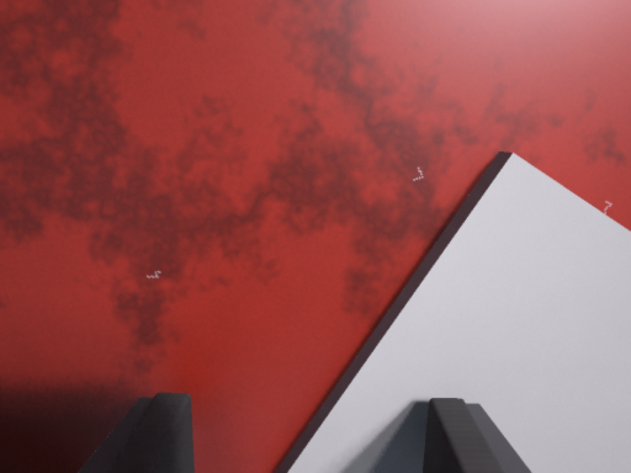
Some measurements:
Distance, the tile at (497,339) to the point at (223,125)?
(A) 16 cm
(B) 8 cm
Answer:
B
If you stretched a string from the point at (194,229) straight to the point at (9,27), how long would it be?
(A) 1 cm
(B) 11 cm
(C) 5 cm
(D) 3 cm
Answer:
C
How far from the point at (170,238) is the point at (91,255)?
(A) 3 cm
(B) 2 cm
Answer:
B
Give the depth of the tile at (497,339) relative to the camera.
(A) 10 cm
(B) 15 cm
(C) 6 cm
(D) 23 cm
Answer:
A
